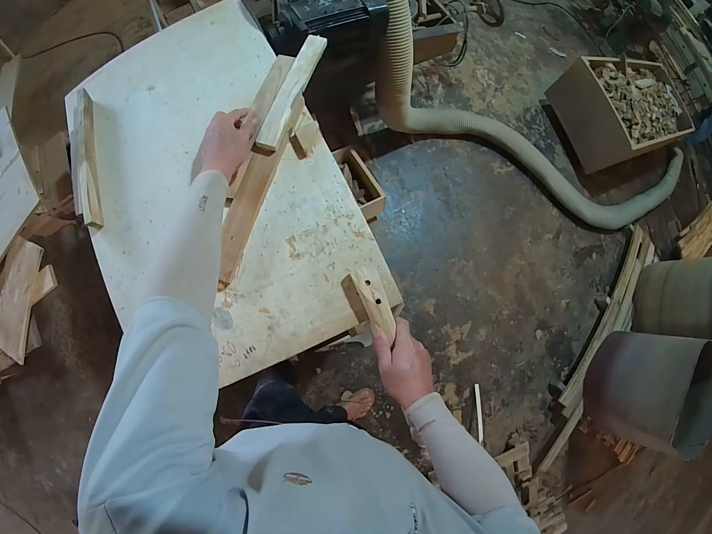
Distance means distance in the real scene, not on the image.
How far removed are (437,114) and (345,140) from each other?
19.51 inches

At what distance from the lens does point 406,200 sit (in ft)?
5.259

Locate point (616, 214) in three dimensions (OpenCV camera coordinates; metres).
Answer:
(1.706, -0.350, 1.723)

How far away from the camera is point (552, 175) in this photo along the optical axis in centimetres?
166.4

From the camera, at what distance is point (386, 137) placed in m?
1.595

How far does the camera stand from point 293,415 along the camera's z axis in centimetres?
68.3

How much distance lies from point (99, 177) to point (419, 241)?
1337 mm

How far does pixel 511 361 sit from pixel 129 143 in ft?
5.820

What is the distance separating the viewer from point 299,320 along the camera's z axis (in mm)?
581

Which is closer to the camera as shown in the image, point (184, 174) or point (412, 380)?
point (412, 380)

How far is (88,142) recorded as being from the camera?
20.79 inches

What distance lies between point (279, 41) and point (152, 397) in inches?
33.35

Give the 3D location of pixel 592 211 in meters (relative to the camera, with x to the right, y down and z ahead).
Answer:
(1.434, -0.341, 1.680)

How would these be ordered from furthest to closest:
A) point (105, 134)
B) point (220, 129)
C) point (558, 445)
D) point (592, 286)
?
point (592, 286)
point (558, 445)
point (105, 134)
point (220, 129)

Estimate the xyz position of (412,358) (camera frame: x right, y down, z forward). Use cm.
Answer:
(9.2, 14.4, 53.0)

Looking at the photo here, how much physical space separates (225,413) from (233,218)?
1249mm

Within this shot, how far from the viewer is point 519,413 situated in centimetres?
156.8

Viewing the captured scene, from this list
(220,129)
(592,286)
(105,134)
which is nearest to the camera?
(220,129)

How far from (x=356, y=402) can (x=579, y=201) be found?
1.676m

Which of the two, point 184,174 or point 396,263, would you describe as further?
point 396,263

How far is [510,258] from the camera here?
5.352ft

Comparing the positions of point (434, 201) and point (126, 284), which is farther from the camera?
point (434, 201)

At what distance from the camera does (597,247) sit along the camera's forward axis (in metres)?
1.707
